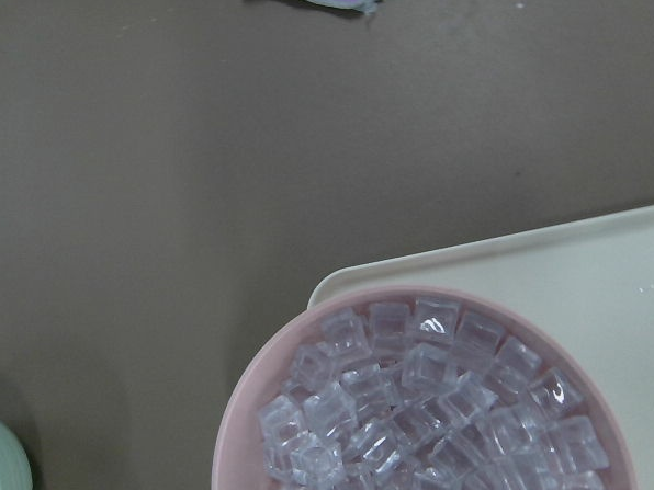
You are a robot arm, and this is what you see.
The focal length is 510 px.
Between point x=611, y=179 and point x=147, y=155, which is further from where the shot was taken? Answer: point x=147, y=155
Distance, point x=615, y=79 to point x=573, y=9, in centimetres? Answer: approx. 5.8 cm
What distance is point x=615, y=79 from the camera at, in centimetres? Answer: approx. 33.3 cm
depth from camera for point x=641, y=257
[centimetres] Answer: approx. 31.4 cm
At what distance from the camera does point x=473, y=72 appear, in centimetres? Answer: approx. 35.6 cm
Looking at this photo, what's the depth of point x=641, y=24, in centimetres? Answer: approx. 33.4 cm
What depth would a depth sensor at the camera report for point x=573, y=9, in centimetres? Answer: approx. 34.6 cm
